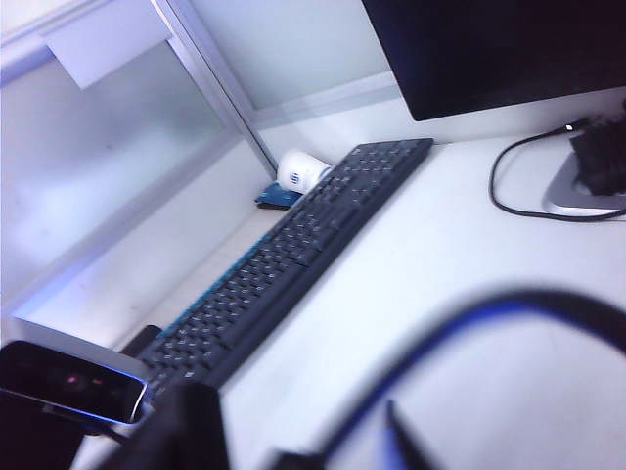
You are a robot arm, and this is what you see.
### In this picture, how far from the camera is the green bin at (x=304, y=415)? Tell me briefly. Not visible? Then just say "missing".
missing

### Locate a keyboard with one point. Not visible? Then just say "missing".
(x=293, y=255)

